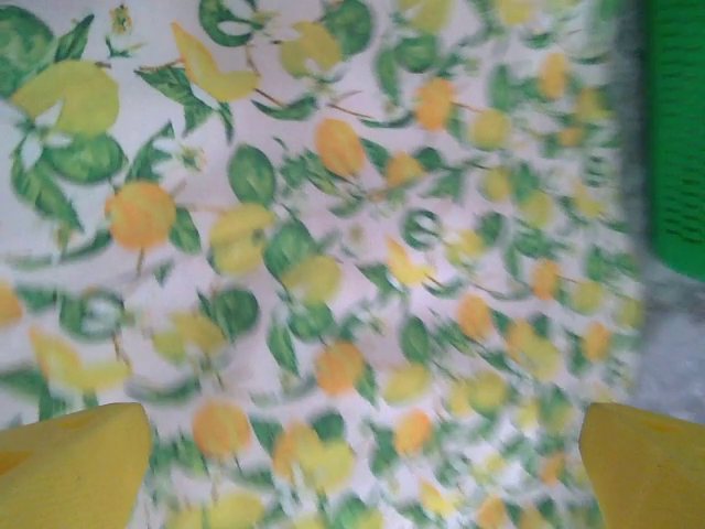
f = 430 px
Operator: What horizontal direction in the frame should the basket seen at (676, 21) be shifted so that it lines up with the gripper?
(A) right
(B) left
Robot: (B) left
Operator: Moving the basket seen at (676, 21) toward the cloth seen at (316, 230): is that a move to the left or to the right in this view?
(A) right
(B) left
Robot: (B) left
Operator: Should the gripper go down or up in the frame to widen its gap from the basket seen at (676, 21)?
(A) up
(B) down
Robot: (B) down
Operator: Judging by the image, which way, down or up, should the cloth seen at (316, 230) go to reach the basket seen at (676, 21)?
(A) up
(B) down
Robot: (A) up
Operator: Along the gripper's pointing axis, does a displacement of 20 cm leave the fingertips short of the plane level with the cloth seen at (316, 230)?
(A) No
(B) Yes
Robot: (A) No
